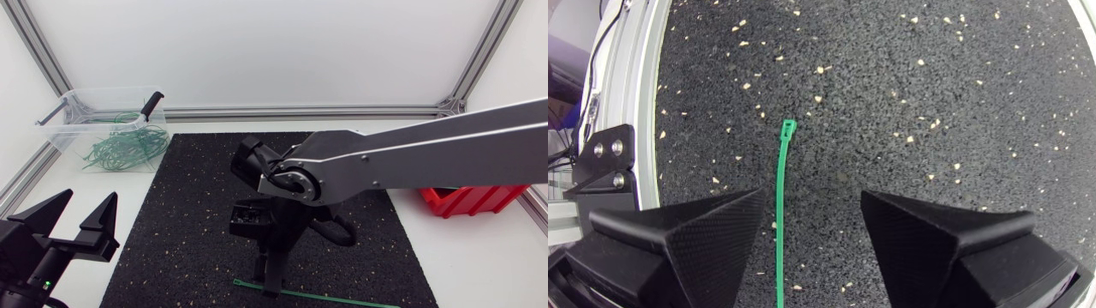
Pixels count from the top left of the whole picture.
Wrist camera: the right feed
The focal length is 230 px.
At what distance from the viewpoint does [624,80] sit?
15.3cm

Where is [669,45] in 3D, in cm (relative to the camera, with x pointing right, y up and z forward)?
(-15.4, 10.6, 17.4)

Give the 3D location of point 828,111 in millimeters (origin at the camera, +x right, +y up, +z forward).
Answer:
(5, 30, 157)

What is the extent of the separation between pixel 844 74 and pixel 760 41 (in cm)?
7.5

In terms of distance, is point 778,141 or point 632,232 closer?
point 632,232

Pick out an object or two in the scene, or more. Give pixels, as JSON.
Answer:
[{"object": "tie", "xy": [779, 217]}]

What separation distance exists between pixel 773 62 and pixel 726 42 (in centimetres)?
5.3

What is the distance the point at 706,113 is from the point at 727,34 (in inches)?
2.86

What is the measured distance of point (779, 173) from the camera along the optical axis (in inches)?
6.19

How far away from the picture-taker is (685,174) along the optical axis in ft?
0.543

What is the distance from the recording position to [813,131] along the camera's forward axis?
157 millimetres

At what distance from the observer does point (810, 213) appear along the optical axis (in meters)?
0.155

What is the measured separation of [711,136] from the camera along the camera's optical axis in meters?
0.164

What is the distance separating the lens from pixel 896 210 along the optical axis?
0.253ft

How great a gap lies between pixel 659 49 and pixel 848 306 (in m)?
0.292

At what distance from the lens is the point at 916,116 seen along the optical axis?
151 millimetres
